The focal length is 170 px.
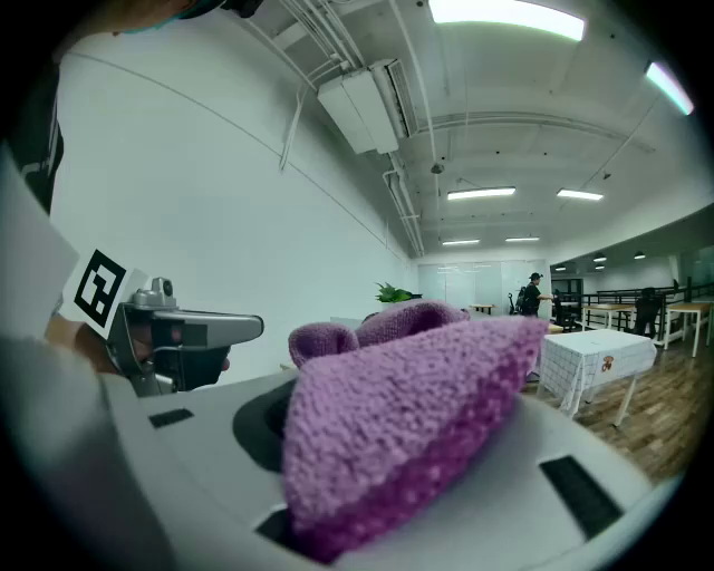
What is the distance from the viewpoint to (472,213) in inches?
170.95

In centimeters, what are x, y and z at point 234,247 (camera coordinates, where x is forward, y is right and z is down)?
(75.2, -62.3, -19.0)

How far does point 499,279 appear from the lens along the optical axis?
4.676 m

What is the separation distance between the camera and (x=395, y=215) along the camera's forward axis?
401.3 cm

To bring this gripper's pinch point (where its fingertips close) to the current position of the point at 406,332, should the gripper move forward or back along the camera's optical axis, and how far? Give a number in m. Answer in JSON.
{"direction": "back", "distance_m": 0.021}

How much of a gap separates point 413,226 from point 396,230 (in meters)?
0.444

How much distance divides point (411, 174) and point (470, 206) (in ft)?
7.378

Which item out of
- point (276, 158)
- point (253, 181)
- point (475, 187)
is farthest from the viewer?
point (475, 187)

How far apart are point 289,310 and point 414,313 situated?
110.4cm

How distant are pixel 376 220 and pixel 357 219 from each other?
33.95 inches

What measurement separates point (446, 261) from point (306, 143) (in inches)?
226.82

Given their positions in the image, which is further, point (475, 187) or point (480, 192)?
point (475, 187)

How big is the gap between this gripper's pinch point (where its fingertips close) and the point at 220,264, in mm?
875

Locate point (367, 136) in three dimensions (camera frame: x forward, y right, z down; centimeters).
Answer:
(150.1, 13.2, -162.0)

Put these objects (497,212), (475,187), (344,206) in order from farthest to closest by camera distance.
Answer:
(497,212), (475,187), (344,206)

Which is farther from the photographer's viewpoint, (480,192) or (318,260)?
(480,192)

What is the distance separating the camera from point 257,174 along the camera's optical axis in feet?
2.790

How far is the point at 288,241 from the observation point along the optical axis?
1092mm

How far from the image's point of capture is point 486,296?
191.11 inches

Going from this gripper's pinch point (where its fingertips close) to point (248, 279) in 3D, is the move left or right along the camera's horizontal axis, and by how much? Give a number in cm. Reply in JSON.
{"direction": "left", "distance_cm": 57.2}

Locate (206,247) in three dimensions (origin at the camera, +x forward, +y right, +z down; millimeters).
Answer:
(619, -685, -170)

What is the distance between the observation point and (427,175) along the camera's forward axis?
10.144 ft

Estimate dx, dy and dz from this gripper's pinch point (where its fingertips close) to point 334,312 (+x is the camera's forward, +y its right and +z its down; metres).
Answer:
(1.453, -0.195, 0.221)

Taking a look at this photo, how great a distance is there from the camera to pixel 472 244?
5.154 metres

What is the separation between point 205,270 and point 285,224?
59.9 centimetres

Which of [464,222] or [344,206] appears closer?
[344,206]

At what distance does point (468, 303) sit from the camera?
5169mm
